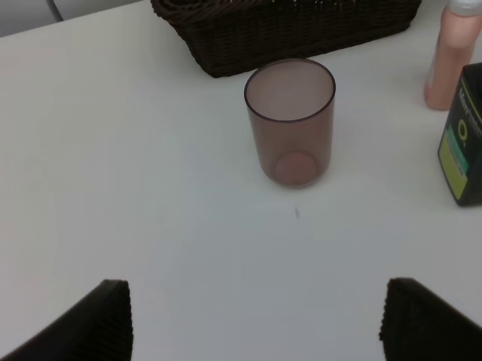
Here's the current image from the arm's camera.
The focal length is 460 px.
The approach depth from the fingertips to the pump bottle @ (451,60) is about 29.3 cm.
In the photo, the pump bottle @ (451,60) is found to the right of the gripper.
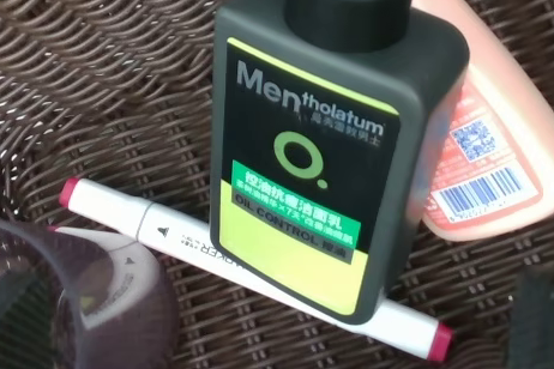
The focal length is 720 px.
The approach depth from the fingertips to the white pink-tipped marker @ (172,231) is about 13.0 cm.
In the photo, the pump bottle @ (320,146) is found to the right of the gripper.
